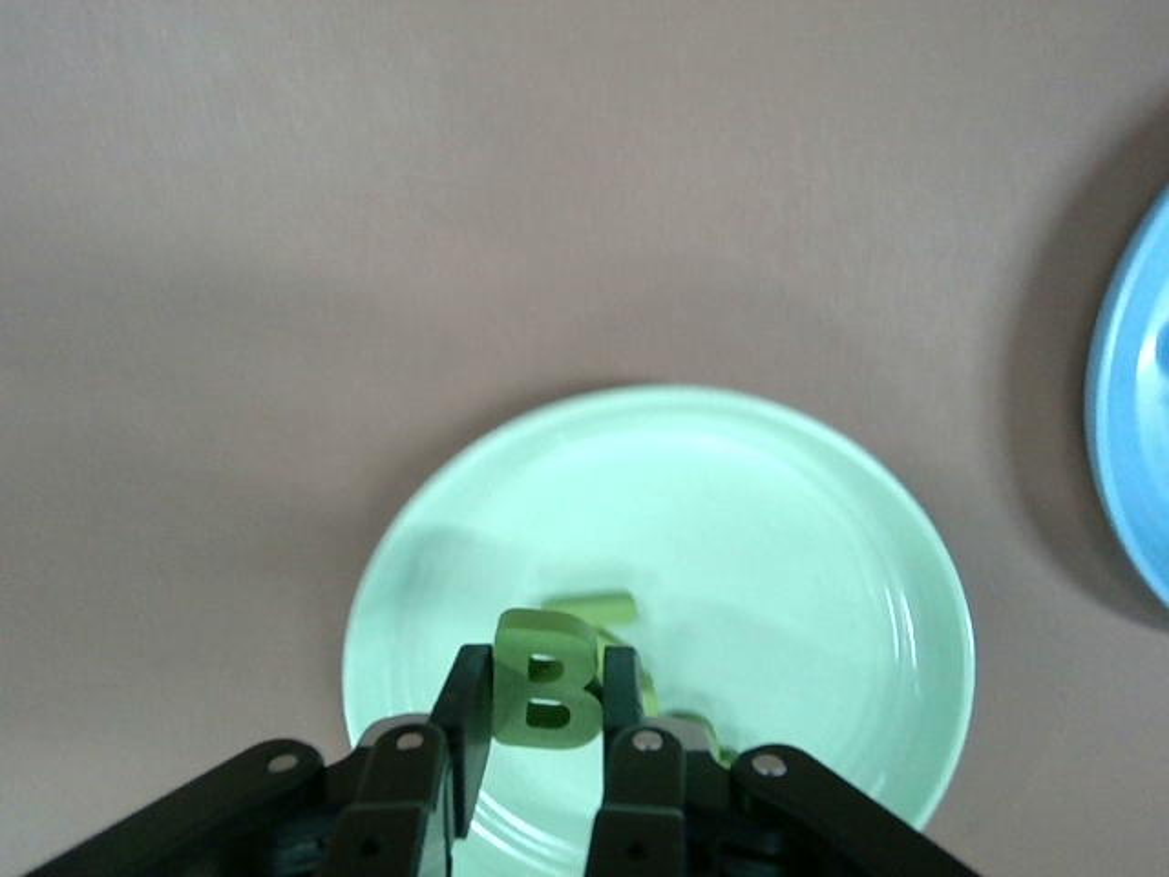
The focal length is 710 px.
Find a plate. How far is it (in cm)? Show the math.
Position in the image: (793, 583)
Endpoints: (383, 542), (970, 631)
Size in pixels = √((970 - 383)² + (631 - 542)²) = 594 px
Real size ≈ 18.0 cm
Depth = focal length × real size / size in pixels = 710 × 18.0 / 594 = 21.5 cm
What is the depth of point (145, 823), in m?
0.096
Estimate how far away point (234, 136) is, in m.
0.212
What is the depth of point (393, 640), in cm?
22.6
